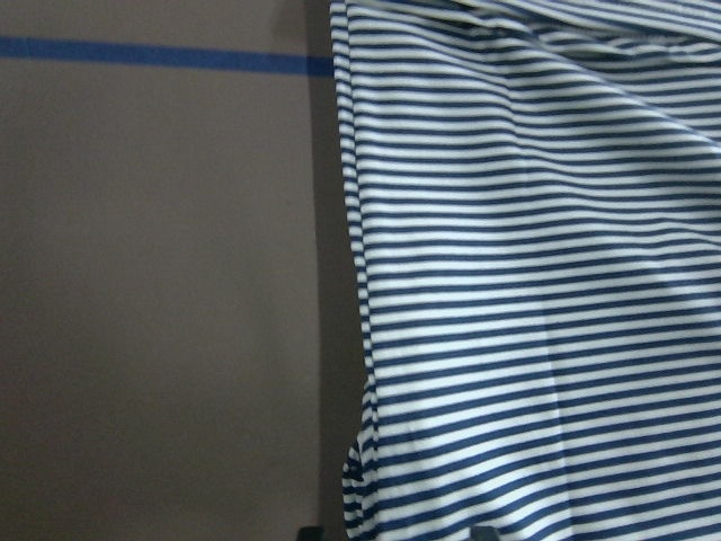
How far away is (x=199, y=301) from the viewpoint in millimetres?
208

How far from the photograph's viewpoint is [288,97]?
0.23 meters

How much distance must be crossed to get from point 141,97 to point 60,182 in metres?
0.05

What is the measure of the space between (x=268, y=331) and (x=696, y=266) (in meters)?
0.20

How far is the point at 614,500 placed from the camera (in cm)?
21.8

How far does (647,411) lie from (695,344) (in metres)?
0.04

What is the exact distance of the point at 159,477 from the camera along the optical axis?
0.19m

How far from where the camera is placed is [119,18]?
227 mm

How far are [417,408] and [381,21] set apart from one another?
6.55 inches

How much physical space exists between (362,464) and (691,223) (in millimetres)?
194

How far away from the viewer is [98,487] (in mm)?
190

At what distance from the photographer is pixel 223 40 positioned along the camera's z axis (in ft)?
0.76

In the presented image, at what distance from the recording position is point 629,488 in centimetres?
22.0

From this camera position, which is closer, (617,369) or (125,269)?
(125,269)

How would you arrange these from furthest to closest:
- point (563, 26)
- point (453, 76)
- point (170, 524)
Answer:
point (563, 26), point (453, 76), point (170, 524)

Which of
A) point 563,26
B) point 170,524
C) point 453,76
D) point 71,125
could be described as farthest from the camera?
point 563,26

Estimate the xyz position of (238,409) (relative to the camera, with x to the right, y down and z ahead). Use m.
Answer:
(-0.047, 0.053, 0.202)

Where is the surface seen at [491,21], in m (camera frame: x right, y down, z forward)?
(0.061, -0.118, 0.246)

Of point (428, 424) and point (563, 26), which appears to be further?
point (563, 26)

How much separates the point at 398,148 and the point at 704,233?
155 mm

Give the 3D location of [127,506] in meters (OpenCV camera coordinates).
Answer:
(-0.085, 0.085, 0.190)

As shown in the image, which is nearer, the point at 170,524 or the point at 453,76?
the point at 170,524

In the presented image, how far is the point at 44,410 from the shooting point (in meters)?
0.19
